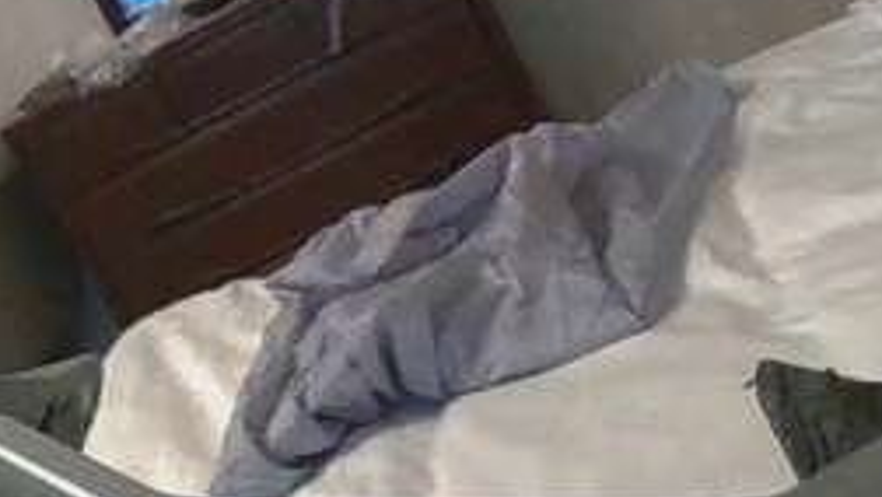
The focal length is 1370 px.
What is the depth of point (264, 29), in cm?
316.4
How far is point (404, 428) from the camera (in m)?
1.09
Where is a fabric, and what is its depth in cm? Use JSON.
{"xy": [467, 285], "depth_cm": 113.6}
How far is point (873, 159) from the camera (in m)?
1.13
